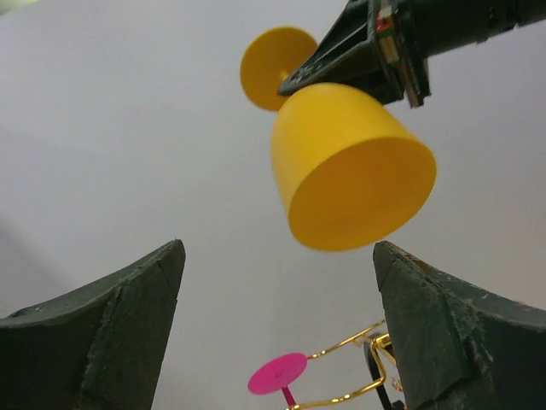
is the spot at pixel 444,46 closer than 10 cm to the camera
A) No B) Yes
A
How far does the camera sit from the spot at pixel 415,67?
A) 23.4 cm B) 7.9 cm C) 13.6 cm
A
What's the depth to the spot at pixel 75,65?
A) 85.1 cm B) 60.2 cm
B
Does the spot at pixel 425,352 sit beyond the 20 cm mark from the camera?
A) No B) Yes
A
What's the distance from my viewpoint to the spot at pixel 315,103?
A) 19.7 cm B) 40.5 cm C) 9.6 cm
A
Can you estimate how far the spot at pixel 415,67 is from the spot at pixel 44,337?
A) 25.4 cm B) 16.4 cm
A
